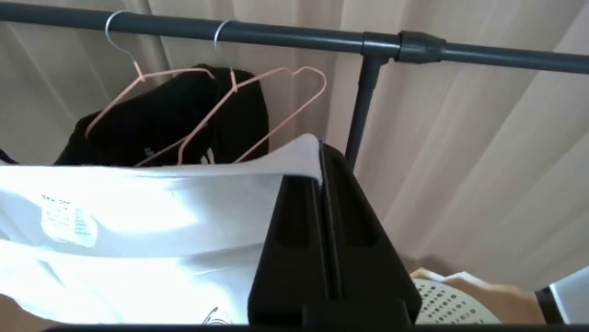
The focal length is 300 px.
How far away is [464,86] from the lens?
0.63m

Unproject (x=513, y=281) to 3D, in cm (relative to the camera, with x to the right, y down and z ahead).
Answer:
(92.6, 49.2, 124.5)

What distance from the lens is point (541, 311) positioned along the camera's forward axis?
49.42 inches

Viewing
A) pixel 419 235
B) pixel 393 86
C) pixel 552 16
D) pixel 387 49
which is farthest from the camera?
pixel 419 235

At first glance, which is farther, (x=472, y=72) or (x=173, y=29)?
(x=472, y=72)

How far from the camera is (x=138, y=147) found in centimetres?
51.2

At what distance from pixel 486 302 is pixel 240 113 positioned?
4.356 feet

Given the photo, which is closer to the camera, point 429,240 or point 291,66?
point 291,66

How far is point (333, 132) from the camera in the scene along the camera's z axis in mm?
780

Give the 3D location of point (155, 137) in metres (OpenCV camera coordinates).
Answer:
(-0.242, -0.047, 0.530)

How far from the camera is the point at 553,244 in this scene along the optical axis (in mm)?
992

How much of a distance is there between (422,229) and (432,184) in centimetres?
25.9

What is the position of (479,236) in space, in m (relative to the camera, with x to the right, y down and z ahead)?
(0.654, 0.251, 1.038)

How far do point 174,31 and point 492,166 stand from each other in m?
0.80

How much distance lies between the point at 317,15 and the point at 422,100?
30.1 centimetres

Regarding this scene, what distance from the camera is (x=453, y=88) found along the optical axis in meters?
0.63

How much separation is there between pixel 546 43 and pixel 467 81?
0.13 m

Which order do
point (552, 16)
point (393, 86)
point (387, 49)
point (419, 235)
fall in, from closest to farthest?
point (387, 49) → point (552, 16) → point (393, 86) → point (419, 235)

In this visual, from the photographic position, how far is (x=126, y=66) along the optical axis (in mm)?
720

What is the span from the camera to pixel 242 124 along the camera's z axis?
0.59 metres

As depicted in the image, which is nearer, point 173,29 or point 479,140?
point 173,29

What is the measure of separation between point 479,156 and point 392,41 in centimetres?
57.5

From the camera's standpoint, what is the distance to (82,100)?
2.693 feet
